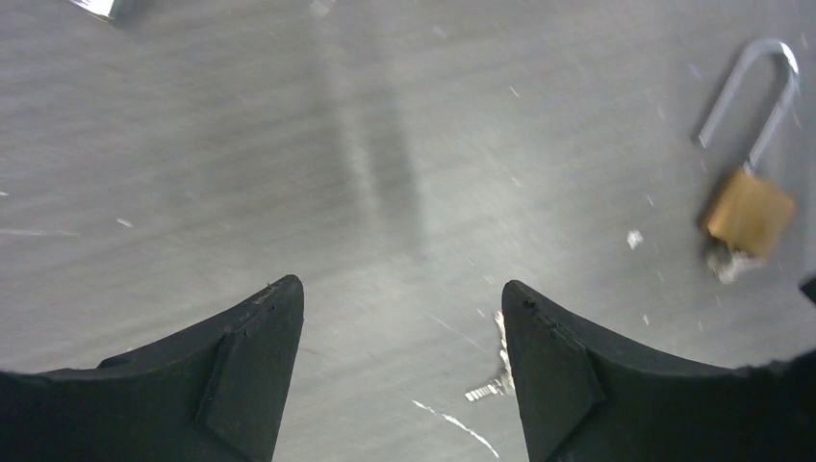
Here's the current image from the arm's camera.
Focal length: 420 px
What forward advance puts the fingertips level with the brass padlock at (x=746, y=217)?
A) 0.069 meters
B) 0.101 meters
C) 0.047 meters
B
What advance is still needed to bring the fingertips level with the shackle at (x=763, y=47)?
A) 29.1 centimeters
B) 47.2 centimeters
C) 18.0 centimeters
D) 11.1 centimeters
C
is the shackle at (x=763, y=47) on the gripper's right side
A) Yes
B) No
A
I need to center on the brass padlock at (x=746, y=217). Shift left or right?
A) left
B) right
B
